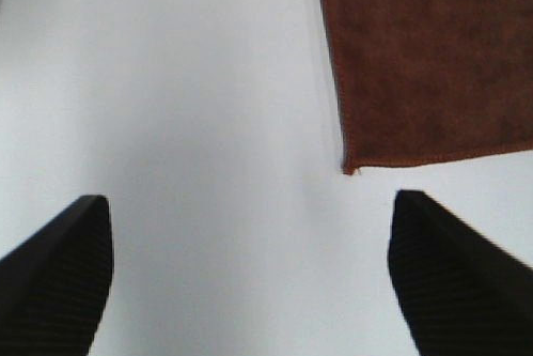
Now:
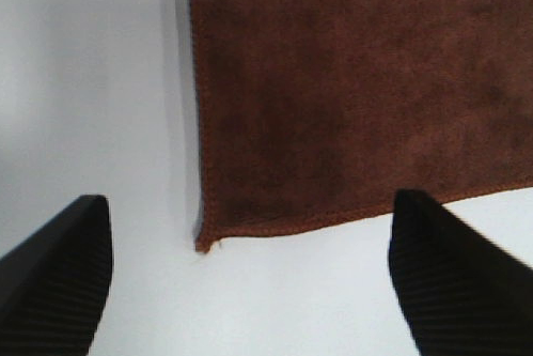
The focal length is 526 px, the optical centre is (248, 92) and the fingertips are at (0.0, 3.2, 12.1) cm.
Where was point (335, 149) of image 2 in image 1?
[434, 109]
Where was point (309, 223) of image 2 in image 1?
[422, 160]
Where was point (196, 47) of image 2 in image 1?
[330, 43]
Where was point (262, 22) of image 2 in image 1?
[371, 26]
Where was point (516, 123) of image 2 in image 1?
out of view
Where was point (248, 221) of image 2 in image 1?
[378, 156]
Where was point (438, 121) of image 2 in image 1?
[510, 90]
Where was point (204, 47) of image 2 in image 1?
[336, 42]
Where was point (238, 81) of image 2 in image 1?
[360, 63]
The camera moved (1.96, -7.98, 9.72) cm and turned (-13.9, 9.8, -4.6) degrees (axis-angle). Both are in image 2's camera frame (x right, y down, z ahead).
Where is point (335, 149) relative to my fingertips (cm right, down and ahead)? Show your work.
In image 1: (434, 109)
Lens distortion: small
With the camera's turn undone = (434, 109) rotated by (13.9, -9.8, 4.6) degrees = (343, -7)
Shift in y = -7 - 149 = -156 px
Pixels from centre = -7 - 92 = -99 px
Depth = (focal length * move down - pixels from centre * move ahead) / shift = (526 * (-7.98) - (-99) * 9.72) / (-156) = (-4197.48 - (-962.28)) / (-156) = -3235.2 / (-156) = 20.7 cm
Right of the camera = (x - centre x) * depth / focal length = (335 - 248) * 20.7 / 526 = 3.4 cm
Down from the camera = (y - centre y) * depth / focal length = (149 - 92) * 20.7 / 526 = 2.2 cm
From the fingertips = (right, down, depth) - fingertips = (3.4, 2.2, 20.7) - (0.0, 3.2, 12.1) = (3.4, -1.0, 8.6) cm
Is that point where the fingertips would close? no
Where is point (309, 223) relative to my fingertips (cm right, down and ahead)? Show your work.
In image 1: (422, 160)
Lens distortion: small
With the camera's turn undone = (422, 160) rotated by (13.9, -9.8, 4.6) degrees = (325, 41)
Shift in y = 41 - 223 = -182 px
Pixels from centre = 41 - 92 = -51 px
Depth = (focal length * move down - pixels from centre * move ahead) / shift = (526 * (-7.98) - (-51) * 9.72) / (-182) = (-4197.48 - (-495.72)) / (-182) = -3701.76 / (-182) = 20.3 cm
Right of the camera = (x - centre x) * depth / focal length = (309 - 248) * 20.3 / 526 = 2.4 cm
Down from the camera = (y - centre y) * depth / focal length = (223 - 92) * 20.3 / 526 = 5.1 cm
From the fingertips = (right, down, depth) - fingertips = (2.4, 5.1, 20.3) - (0.0, 3.2, 12.1) = (2.4, 1.9, 8.2) cm
Is that point where the fingertips would close? no
